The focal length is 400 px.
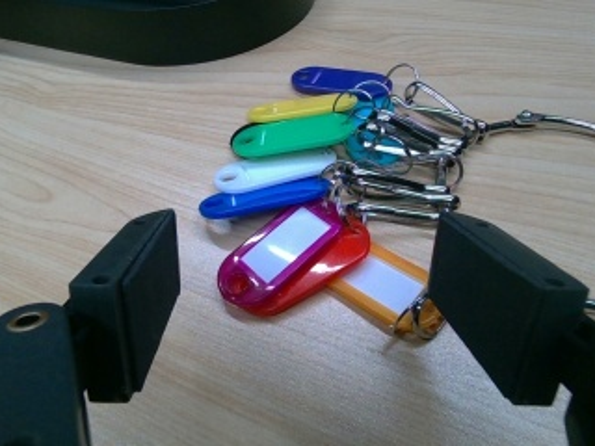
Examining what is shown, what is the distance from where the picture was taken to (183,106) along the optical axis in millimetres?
187

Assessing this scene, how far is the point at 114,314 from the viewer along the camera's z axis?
0.07 metres

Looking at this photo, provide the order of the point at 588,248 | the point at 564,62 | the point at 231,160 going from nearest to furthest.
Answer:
1. the point at 588,248
2. the point at 231,160
3. the point at 564,62

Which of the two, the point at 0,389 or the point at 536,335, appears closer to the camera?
the point at 0,389

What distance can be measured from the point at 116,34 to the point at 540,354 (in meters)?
0.22

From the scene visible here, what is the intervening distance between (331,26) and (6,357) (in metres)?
0.22

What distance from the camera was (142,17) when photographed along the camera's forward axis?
0.626ft

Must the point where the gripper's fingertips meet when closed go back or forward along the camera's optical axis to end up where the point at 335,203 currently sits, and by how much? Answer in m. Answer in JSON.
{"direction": "forward", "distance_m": 0.020}

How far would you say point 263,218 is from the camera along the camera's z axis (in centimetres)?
14.4

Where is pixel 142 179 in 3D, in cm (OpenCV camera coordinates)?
(-6.3, -1.8, 15.9)

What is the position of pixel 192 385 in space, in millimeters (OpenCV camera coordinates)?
(-29, 45, 110)

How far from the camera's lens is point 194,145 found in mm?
171

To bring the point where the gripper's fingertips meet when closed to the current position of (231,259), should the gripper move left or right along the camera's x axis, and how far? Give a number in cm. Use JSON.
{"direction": "left", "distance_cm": 2.2}

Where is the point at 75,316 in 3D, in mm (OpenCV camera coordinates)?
(-38, 16, 67)

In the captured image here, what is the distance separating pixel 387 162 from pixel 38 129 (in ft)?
0.53

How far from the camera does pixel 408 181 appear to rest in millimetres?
141

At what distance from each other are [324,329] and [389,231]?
0.04m

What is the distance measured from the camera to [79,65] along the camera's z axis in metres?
0.21

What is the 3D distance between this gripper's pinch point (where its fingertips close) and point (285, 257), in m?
0.01

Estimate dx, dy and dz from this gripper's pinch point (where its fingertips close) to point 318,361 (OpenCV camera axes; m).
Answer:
(0.005, 0.030, 0.001)

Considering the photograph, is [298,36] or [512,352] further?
[298,36]

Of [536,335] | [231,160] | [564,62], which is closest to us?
[536,335]

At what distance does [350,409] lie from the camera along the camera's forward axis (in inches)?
4.17

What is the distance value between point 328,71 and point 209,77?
6.0 centimetres

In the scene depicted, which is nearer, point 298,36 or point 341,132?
point 341,132

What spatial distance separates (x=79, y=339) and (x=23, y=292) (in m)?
0.09

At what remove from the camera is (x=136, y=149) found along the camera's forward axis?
170 mm
